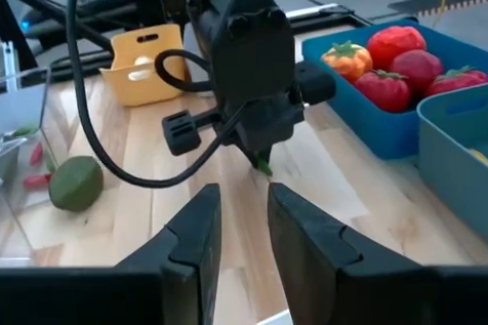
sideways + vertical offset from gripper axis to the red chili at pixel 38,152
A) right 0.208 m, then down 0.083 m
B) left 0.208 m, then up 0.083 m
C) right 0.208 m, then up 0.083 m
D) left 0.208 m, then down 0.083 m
D) left 0.208 m, then down 0.083 m
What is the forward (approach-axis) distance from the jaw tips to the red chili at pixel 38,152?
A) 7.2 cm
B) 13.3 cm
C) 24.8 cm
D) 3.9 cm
C) 24.8 cm
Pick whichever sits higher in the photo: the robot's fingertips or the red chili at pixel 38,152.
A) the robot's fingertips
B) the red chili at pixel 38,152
B) the red chili at pixel 38,152
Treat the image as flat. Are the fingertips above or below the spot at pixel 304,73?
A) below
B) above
A) below
